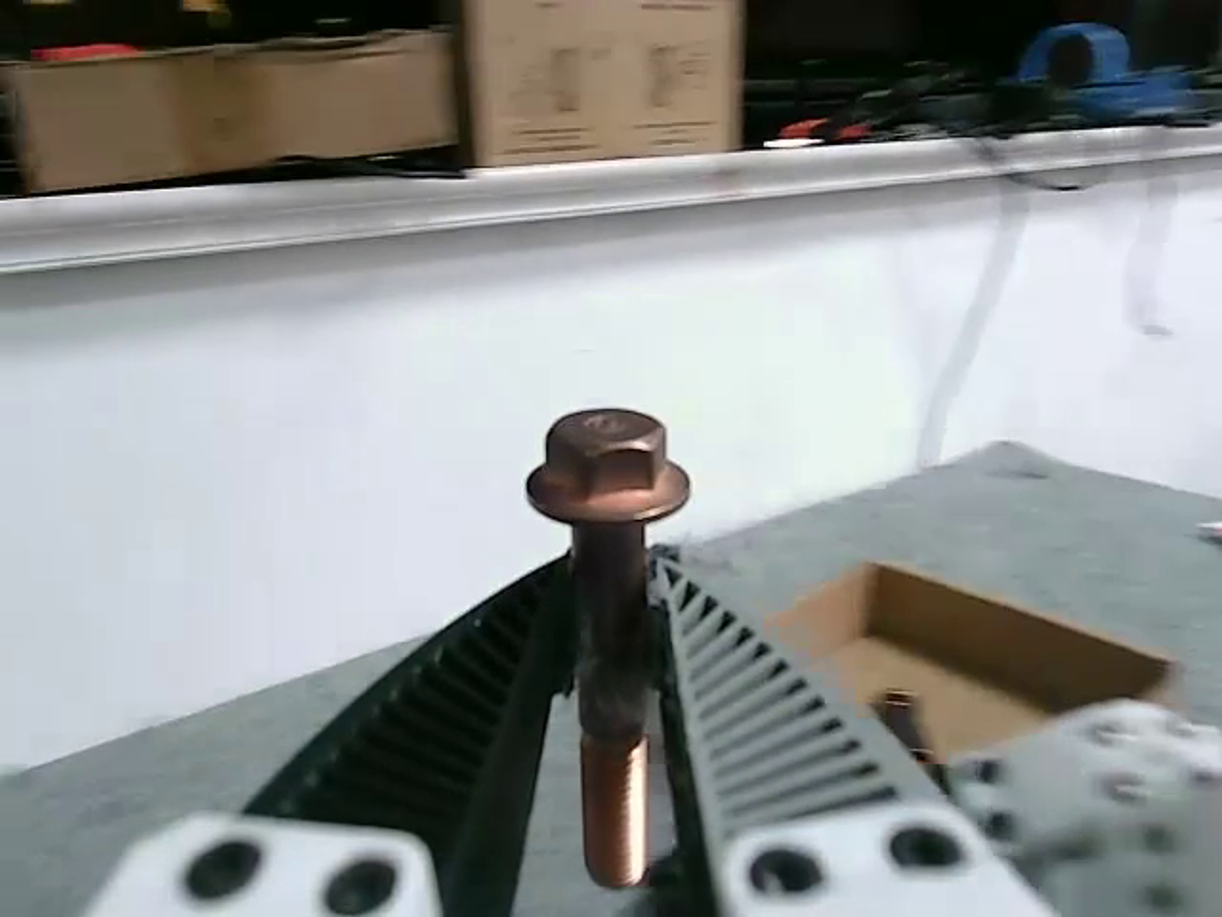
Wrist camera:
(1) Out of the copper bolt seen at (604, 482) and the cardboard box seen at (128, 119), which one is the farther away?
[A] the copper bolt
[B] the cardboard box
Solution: B
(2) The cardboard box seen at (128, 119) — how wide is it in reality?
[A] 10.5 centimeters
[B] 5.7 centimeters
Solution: B
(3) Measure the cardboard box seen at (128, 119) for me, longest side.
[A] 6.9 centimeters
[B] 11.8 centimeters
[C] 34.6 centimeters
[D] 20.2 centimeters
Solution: D
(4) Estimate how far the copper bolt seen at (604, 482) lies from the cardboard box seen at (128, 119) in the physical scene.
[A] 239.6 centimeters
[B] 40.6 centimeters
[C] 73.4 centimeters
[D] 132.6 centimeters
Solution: B
